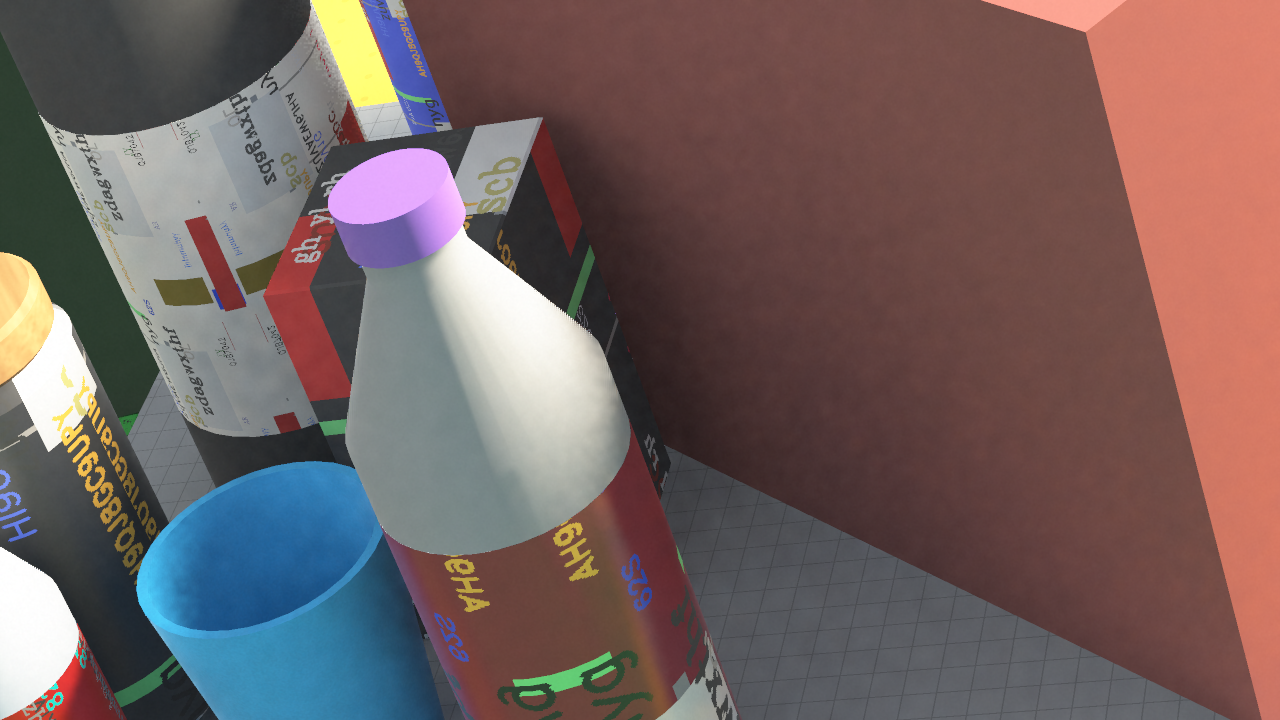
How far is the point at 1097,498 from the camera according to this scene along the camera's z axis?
87.6 centimetres

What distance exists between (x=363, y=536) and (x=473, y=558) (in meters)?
0.12

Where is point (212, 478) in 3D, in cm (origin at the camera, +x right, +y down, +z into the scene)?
(-13.7, 3.8, 109.4)

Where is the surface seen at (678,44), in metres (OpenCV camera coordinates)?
(0.010, -0.083, 0.902)

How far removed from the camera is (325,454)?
3.473 feet

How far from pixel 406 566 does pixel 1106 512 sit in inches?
7.12

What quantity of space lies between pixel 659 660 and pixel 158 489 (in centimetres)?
30.8

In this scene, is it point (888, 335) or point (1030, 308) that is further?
point (888, 335)

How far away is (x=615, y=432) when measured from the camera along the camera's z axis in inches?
32.89

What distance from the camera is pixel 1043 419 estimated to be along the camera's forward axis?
0.87 meters

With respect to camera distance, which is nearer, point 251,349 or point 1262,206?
point 1262,206

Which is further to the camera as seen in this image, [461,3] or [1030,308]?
[461,3]

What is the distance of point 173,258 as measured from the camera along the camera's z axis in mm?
1016

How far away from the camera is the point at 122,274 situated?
3.406ft

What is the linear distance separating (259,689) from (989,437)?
205 mm

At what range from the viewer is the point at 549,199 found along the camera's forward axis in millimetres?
973

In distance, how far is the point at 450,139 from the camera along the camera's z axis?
3.213 feet

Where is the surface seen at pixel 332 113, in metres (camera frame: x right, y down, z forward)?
(-0.092, -0.074, 1.021)

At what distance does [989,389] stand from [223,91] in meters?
0.25

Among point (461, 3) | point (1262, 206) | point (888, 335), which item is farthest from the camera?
point (461, 3)

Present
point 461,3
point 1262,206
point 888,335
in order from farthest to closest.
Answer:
point 461,3, point 888,335, point 1262,206

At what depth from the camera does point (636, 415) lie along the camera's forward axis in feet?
3.36
